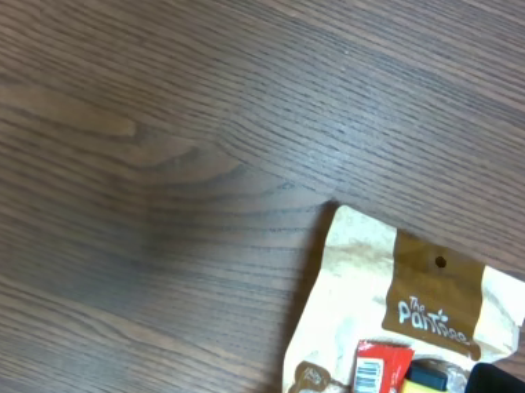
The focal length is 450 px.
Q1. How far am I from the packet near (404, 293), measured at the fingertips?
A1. 0.201 m

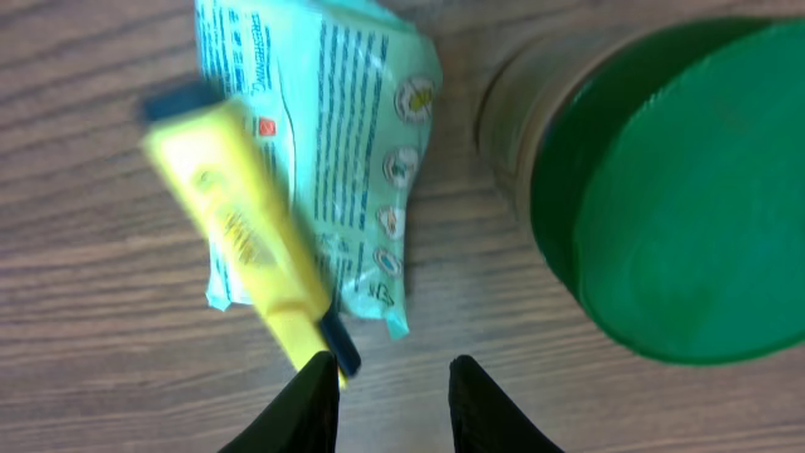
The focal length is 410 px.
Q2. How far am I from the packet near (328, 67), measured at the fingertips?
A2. 0.079 m

